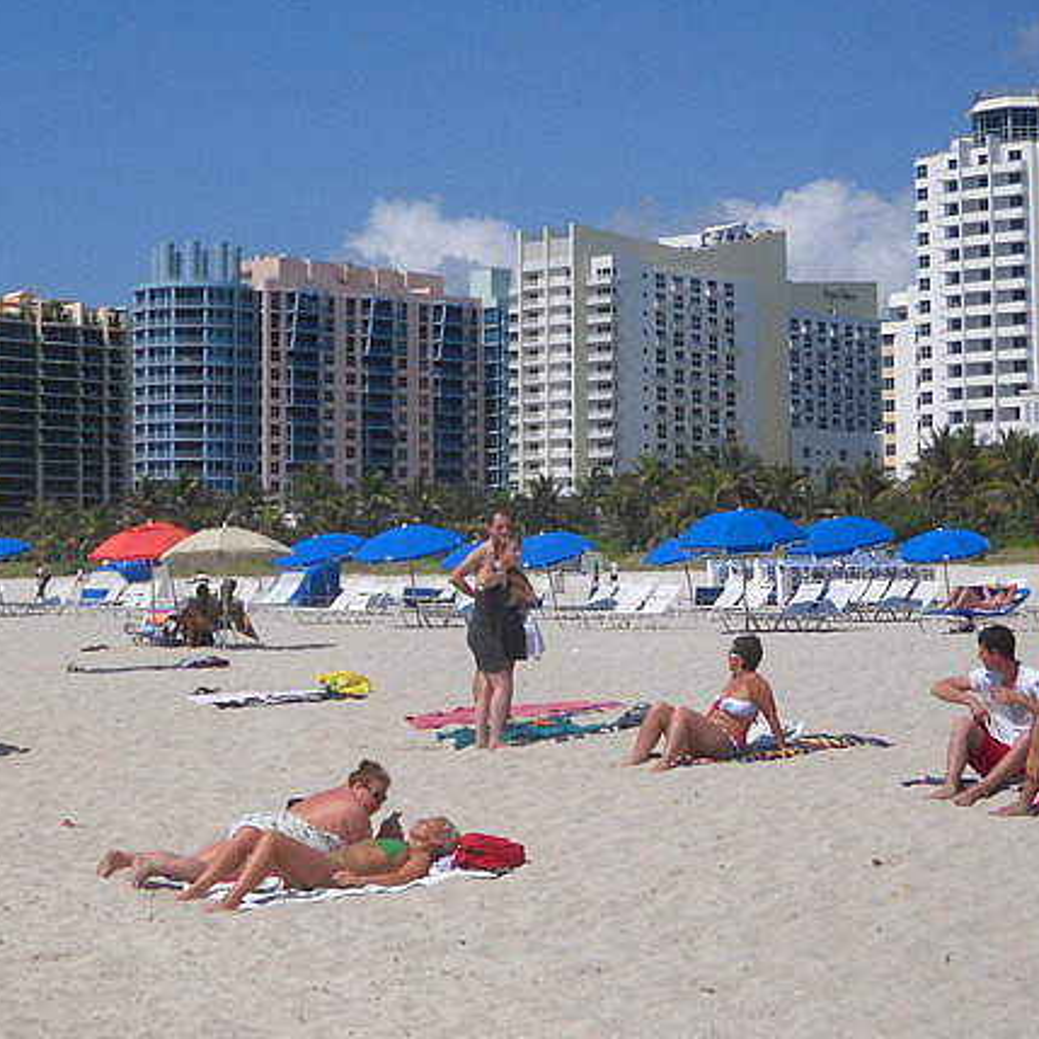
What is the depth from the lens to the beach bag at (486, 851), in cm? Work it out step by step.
Opposite edges: (456, 850), (527, 859)
Actual size parallel to the image plane ≈ 31.3 cm
Size in pixels = √((527 - 456)² + (859 - 850)²) = 72 px
Focal length ≈ 1750 px
Distance = focal length × actual size / size in pixels = 1750 × 31.3 / 72 = 760.8 cm
